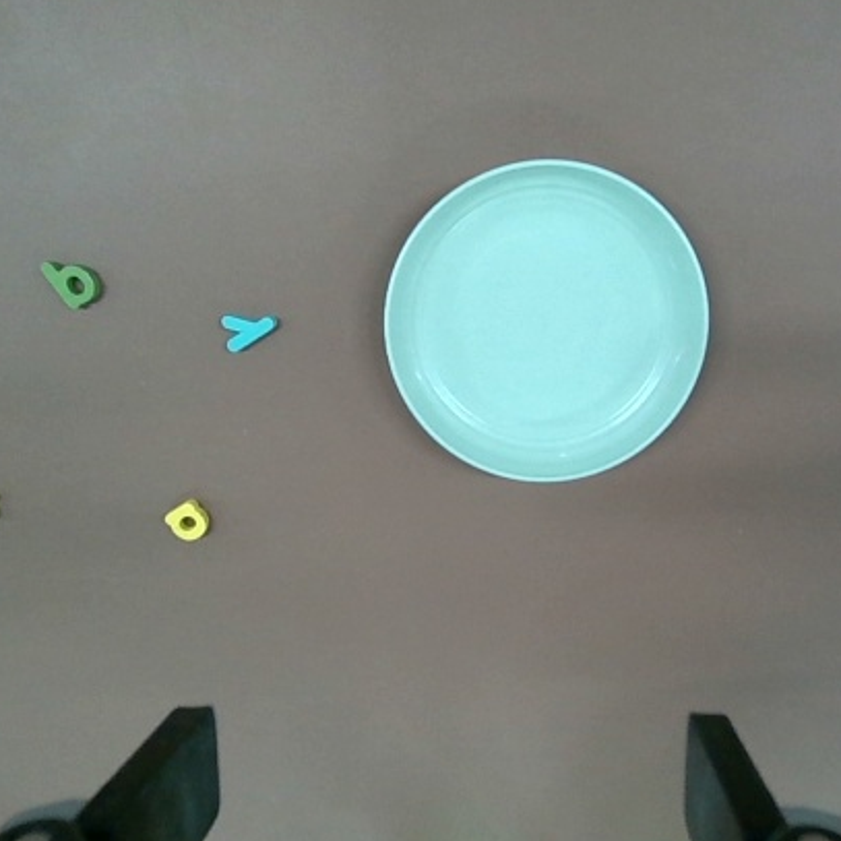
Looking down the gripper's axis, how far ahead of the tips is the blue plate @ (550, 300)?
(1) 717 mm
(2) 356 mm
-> (2)
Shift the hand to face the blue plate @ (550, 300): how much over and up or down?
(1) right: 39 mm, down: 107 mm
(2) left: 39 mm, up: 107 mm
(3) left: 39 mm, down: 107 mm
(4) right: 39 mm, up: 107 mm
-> (4)
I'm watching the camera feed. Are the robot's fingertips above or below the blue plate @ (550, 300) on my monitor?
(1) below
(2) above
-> (1)
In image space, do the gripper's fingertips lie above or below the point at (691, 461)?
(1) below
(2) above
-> (1)
